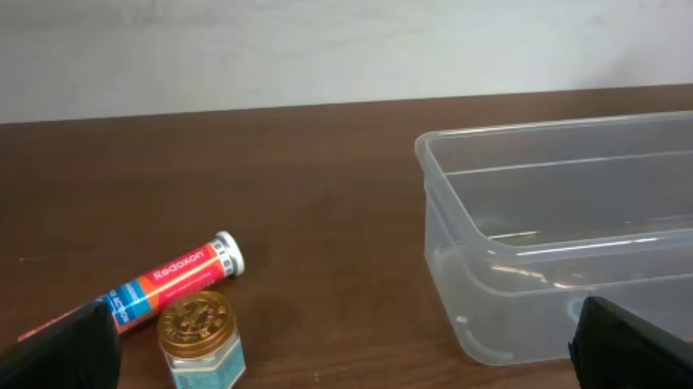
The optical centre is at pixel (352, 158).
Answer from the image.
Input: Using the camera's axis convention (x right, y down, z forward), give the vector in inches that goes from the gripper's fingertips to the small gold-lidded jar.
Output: (-3.1, 2.3, 5.8)
